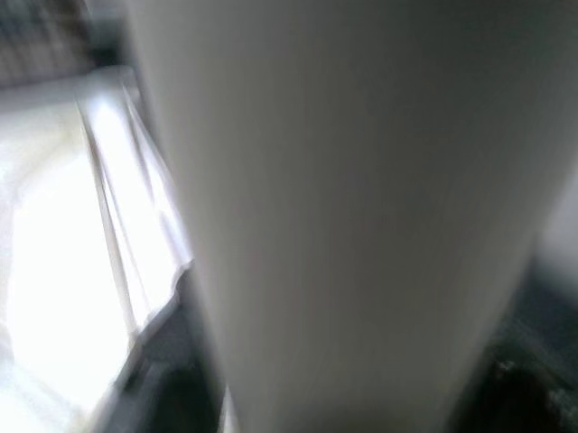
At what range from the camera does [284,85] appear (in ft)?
0.17

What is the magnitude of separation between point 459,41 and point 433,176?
0.02 meters

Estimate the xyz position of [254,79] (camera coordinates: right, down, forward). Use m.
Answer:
(-0.005, -0.018, 0.051)

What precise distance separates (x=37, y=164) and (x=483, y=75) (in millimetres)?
376

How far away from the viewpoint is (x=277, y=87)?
5.1 cm

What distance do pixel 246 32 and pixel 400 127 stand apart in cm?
2.4

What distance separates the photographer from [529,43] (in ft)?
0.15

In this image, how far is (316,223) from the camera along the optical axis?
2.10 inches

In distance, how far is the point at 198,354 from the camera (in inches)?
2.46

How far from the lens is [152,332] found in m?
0.06

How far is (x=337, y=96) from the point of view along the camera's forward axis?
0.164 feet

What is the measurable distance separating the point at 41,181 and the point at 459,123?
348 millimetres

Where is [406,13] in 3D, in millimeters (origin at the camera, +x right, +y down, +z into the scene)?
(15, -25, 46)

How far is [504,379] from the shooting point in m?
0.06

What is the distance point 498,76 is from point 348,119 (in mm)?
20

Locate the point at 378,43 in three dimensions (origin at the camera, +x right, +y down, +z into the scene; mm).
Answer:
(12, -22, 48)

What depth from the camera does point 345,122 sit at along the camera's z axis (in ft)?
0.17

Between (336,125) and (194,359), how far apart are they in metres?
0.04
